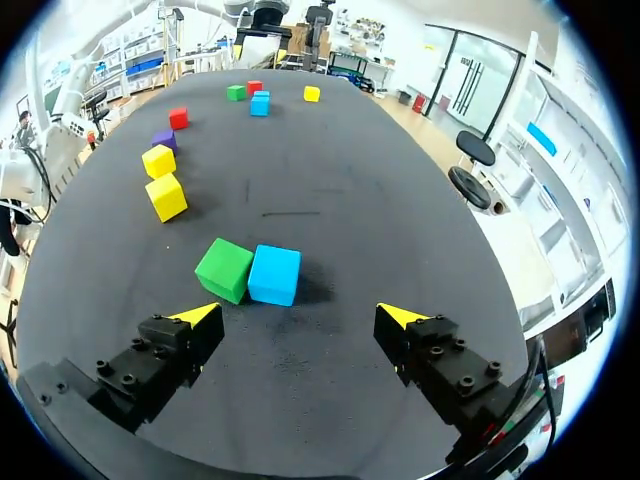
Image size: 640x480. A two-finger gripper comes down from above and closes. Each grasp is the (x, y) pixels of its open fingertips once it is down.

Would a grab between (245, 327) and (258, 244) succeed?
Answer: Yes

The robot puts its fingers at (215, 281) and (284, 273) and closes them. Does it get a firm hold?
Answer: No

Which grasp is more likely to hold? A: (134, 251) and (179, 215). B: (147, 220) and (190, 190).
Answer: B

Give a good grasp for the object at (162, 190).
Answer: [[142, 206], [200, 202]]

